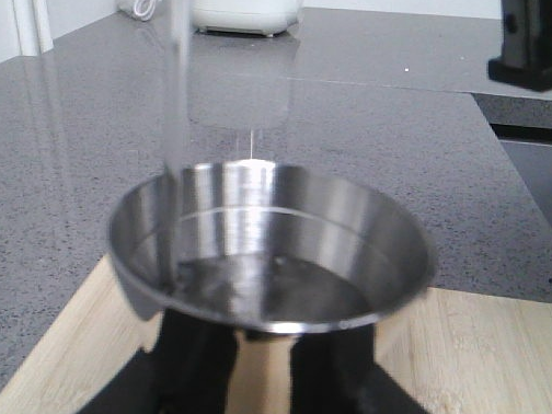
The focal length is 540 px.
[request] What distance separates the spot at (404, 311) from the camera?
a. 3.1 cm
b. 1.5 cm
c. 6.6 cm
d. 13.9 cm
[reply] c
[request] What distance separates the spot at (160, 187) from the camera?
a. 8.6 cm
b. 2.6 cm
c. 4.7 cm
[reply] a
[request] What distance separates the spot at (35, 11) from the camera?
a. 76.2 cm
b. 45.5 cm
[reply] a
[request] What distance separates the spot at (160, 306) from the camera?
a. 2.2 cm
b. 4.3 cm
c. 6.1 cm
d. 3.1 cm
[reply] c
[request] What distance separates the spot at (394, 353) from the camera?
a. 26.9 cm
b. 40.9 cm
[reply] a
